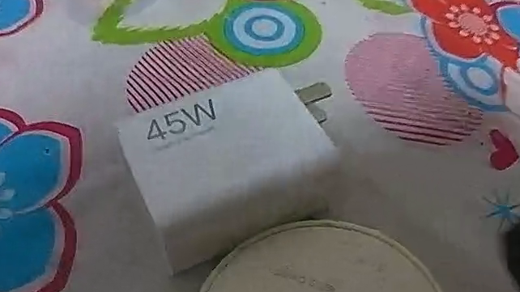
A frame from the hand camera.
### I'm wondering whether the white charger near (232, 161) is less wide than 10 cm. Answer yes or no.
yes

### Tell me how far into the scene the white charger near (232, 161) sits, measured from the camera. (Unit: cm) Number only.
14

